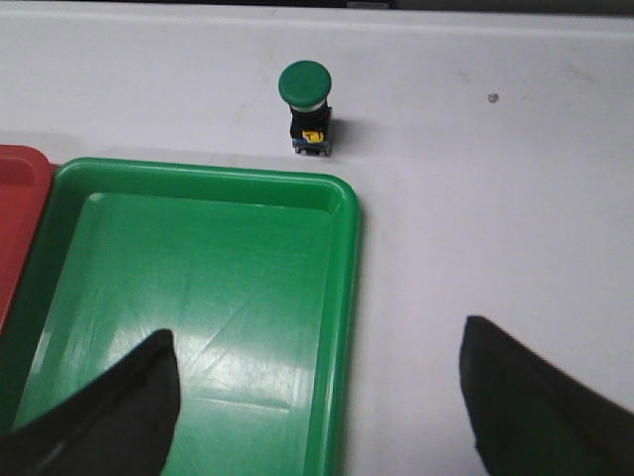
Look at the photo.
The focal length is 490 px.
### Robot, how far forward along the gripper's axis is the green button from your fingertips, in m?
0.259

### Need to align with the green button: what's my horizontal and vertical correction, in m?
0.011 left / 0.044 up

